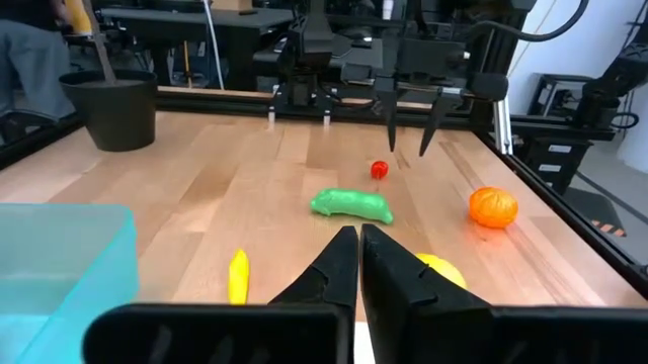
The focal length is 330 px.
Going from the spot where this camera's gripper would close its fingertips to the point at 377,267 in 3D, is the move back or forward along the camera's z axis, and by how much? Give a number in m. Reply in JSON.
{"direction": "back", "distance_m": 0.033}

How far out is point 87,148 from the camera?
1.608ft

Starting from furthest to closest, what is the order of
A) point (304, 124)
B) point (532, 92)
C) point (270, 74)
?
point (532, 92) → point (270, 74) → point (304, 124)

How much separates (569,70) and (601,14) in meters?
0.53

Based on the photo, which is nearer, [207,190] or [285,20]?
[207,190]

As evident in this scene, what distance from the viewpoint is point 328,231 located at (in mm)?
359

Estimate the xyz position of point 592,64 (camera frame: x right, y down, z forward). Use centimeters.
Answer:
(280.6, -128.3, 342.3)

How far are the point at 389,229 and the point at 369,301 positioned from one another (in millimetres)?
292

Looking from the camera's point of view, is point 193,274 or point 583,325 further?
point 193,274

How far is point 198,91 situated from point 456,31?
0.59 meters

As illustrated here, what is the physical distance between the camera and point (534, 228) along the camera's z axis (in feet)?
1.29

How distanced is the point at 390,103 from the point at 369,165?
0.14 meters

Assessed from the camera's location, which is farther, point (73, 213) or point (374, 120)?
point (374, 120)

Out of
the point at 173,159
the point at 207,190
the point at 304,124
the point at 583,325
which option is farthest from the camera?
the point at 304,124

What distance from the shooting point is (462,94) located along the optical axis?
365 mm

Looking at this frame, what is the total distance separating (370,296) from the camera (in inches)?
3.29

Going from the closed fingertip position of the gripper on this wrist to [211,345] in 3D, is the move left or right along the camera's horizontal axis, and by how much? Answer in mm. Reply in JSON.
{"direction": "left", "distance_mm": 23}

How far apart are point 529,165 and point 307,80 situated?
51.1 cm

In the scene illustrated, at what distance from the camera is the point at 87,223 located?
9.82 inches

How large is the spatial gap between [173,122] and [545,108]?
385.3cm

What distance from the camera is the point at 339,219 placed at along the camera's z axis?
1.238ft

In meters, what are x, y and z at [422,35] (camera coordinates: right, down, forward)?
(0.104, -0.163, 0.355)

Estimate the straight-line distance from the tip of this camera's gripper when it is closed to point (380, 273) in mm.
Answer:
37

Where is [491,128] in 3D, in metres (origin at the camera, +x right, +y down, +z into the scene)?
(0.340, -0.117, 0.673)

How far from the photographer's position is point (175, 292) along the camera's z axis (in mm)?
271

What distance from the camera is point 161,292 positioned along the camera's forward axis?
0.886ft

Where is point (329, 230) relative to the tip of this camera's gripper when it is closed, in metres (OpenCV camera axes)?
(-0.007, 0.030, 0.251)
